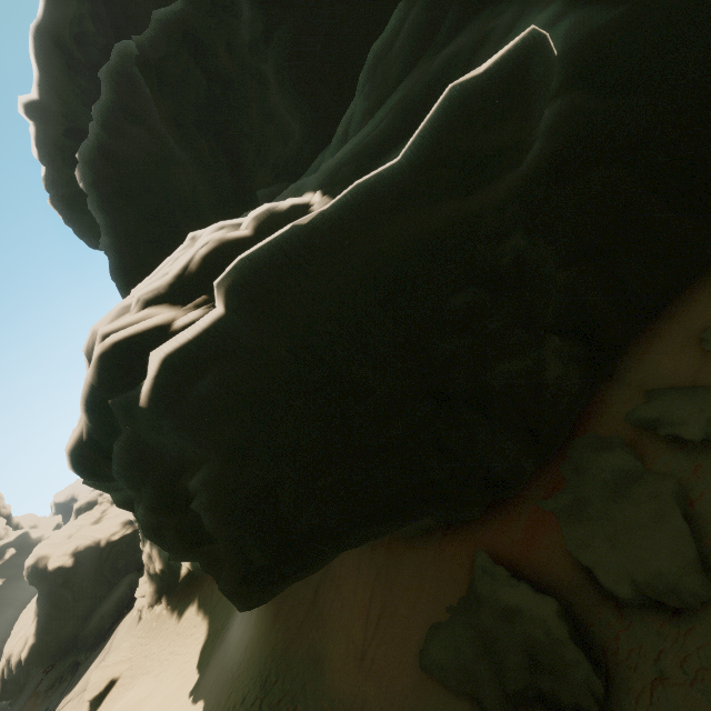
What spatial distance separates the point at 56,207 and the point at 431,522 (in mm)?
56550

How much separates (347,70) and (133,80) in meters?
12.6

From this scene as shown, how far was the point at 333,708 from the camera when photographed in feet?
32.2

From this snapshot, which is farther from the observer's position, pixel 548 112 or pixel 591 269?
pixel 591 269

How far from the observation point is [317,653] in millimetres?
11375

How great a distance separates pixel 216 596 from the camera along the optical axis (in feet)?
78.9

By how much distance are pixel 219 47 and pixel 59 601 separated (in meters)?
54.3

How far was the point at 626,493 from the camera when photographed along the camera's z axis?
277 inches

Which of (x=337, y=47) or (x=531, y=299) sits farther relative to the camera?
(x=337, y=47)

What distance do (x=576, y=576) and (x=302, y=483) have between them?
5531 millimetres

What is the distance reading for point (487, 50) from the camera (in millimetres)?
7395

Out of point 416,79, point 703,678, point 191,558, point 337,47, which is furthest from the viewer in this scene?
point 337,47

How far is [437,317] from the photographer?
19.6 ft

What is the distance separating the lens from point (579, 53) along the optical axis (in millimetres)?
4895

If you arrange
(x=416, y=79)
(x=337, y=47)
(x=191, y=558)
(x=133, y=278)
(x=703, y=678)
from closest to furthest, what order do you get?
(x=703, y=678) → (x=191, y=558) → (x=416, y=79) → (x=337, y=47) → (x=133, y=278)

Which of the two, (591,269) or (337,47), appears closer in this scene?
(591,269)

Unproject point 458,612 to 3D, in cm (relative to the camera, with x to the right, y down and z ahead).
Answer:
(226, 566, 782)

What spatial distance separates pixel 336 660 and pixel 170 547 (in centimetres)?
713

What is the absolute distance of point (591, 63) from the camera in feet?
16.6

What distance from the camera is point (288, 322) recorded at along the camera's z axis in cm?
567

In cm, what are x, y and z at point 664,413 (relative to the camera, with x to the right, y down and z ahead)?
(647, 122, 743)

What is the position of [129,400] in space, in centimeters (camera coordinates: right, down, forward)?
(-402, 80, 632)

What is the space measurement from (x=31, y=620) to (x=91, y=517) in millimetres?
10787
